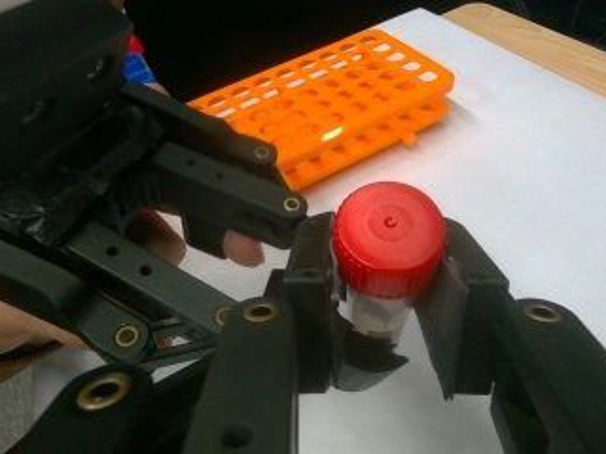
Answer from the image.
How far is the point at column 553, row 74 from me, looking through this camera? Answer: 0.378 m
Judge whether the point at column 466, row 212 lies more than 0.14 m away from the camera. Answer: Yes
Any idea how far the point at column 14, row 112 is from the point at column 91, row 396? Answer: 0.082 m
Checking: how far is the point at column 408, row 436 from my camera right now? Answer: 0.210 m
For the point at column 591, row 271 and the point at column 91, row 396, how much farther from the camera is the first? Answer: 0.187 m
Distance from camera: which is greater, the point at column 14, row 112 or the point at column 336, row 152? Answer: The point at column 336, row 152
